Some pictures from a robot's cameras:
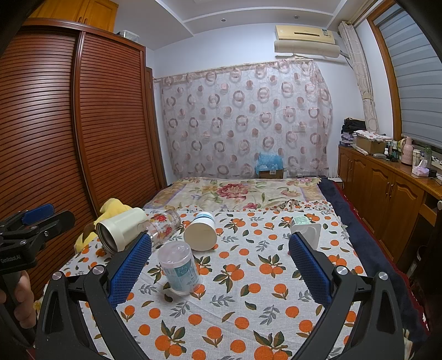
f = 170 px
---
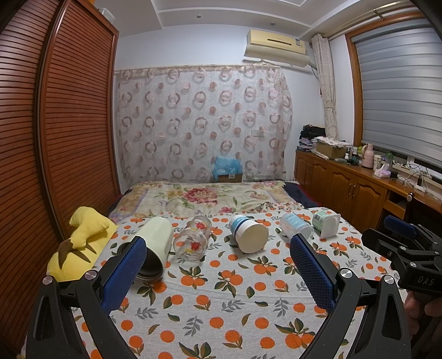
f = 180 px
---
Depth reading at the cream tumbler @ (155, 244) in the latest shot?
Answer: 0.27 m
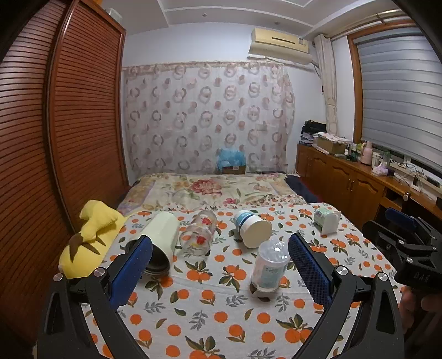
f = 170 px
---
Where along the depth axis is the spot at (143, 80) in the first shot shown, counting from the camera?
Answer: 1.19 m
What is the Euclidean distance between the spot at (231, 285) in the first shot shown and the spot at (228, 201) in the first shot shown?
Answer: 0.96 m
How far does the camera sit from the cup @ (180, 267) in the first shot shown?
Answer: 0.22 m
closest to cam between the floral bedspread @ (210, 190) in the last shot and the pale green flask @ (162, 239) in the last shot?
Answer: The pale green flask
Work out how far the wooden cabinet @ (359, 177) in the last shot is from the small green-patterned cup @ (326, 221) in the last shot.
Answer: 1.26 m
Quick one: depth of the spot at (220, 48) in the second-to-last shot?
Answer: 1.90 m
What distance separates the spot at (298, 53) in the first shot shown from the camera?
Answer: 1.52 m
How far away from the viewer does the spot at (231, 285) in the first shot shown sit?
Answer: 0.26 m
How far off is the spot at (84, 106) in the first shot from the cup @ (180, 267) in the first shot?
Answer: 1.07 m
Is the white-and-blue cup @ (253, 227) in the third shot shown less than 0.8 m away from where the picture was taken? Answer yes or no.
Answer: Yes
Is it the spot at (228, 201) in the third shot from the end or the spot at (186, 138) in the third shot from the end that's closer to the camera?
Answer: The spot at (228, 201) in the third shot from the end
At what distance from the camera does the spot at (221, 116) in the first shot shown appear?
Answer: 2.11 m
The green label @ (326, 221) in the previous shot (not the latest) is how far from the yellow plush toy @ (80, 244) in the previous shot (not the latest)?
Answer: 0.74 m
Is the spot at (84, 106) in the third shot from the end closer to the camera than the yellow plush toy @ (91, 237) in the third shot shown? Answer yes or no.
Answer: No
